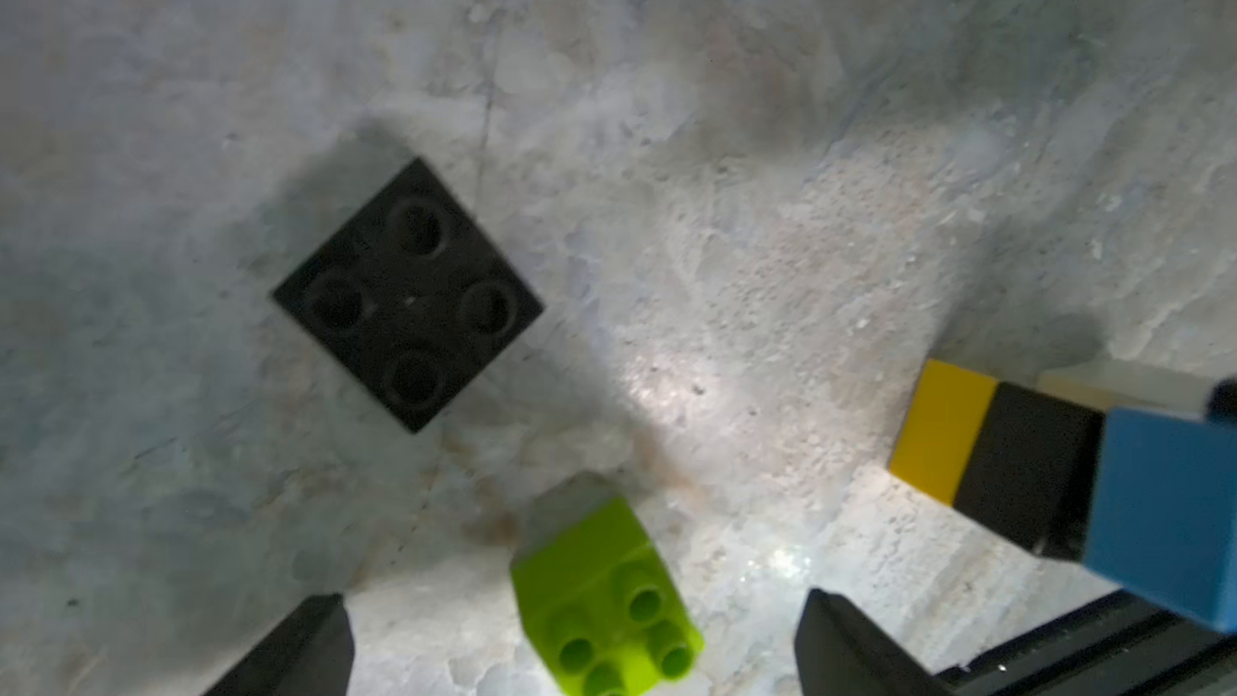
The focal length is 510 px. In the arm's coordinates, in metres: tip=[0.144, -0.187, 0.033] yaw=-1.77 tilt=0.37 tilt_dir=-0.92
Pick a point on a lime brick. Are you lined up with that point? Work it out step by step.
Lime brick: at (613, 635)
Where the gripper would land: (558, 577)
Offset right in the picture ≈ 0.011 m
Offset up in the picture ≈ -0.011 m
Picture right, in the arm's axes = (cos(yaw), sin(yaw)) = (cos(-1.77), sin(-1.77)) = (-0.198, -0.980)
Picture up, in the arm's axes = (-sin(yaw), cos(yaw)) = (0.980, -0.198)
Move = offset right * picture right + offset up * picture up = 0.011 * (-0.198, -0.980) + (-0.011) * (0.980, -0.198) = (-0.013, -0.009) m
Goal = tip + move = (0.144, -0.187) + (-0.013, -0.009) = (0.131, -0.196) m
Distance to move = sqrt((-0.013)^2 + (-0.009)^2) = 0.016 m
Lined up (within 0.02 m)? 0.016 < 0.02, so yes
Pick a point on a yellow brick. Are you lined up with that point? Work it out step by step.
Yellow brick: at (954, 393)
Where the gripper would land: (558, 577)
Offset right in the picture ≈ 0.105 m
Offset up in the picture ≈ 0.027 m
Picture right, in the arm's axes = (cos(yaw), sin(yaw)) = (cos(-1.77), sin(-1.77)) = (-0.198, -0.980)
Picture up, in the arm's axes = (-sin(yaw), cos(yaw)) = (0.980, -0.198)
Move = offset right * picture right + offset up * picture up = 0.105 * (-0.198, -0.980) + 0.027 * (0.980, -0.198) = (0.006, -0.108) m
Goal = tip + move = (0.144, -0.187) + (0.006, -0.108) = (0.150, -0.295) m
Distance to move = sqrt(0.006^2 + (-0.108)^2) = 0.108 m
Lined up (within 0.02 m)? 0.108 >= 0.02, so no
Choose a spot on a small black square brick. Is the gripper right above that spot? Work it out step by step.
Small black square brick: at (409, 298)
Where the gripper would land: (558, 577)
Offset right in the picture ≈ -0.025 m
Offset up in the picture ≈ 0.056 m
Picture right, in the arm's axes = (cos(yaw), sin(yaw)) = (cos(-1.77), sin(-1.77)) = (-0.198, -0.980)
Picture up, in the arm's axes = (-sin(yaw), cos(yaw)) = (0.980, -0.198)
Move = offset right * picture right + offset up * picture up = -0.025 * (-0.198, -0.980) + 0.056 * (0.980, -0.198) = (0.060, 0.013) m
Goal = tip + move = (0.144, -0.187) + (0.060, 0.013) = (0.204, -0.174) m
Distance to move = sqrt(0.060^2 + 0.013^2) = 0.061 m
Lined up (within 0.02 m)? 0.061 >= 0.02, so no
